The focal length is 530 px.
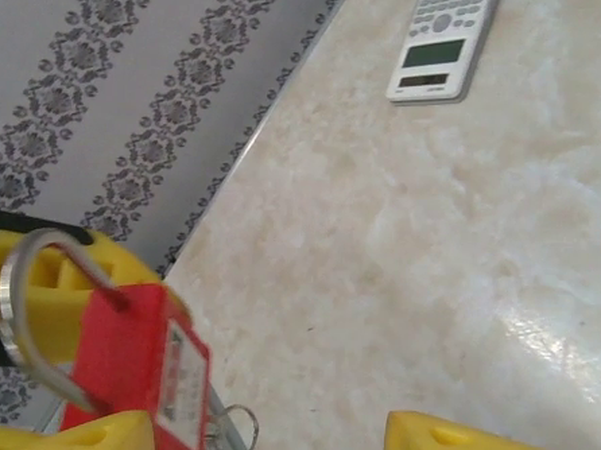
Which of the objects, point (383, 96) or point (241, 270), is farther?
point (241, 270)

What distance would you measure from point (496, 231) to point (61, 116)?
1.615 feet

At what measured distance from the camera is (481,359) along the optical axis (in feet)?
1.208

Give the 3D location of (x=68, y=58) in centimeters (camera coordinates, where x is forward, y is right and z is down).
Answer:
(58.5, -26.3, -18.8)

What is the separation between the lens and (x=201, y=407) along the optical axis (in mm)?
148

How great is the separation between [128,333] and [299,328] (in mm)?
374

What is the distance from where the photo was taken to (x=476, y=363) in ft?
1.213

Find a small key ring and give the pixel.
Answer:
(239, 427)

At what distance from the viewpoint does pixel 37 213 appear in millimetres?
639

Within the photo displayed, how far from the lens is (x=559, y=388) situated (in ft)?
1.081

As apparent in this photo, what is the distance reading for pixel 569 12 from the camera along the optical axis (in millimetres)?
423

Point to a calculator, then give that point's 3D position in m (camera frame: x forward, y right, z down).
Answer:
(454, 16), at (0.483, 0.136, -0.185)

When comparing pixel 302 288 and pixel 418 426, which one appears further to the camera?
pixel 302 288

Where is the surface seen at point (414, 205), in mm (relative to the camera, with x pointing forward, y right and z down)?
(455, 95, -16)

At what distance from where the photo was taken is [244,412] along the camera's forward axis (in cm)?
49.8

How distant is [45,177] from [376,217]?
0.410 metres

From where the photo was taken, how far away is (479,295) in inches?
15.23

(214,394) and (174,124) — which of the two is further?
(174,124)

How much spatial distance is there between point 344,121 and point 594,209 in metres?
0.265
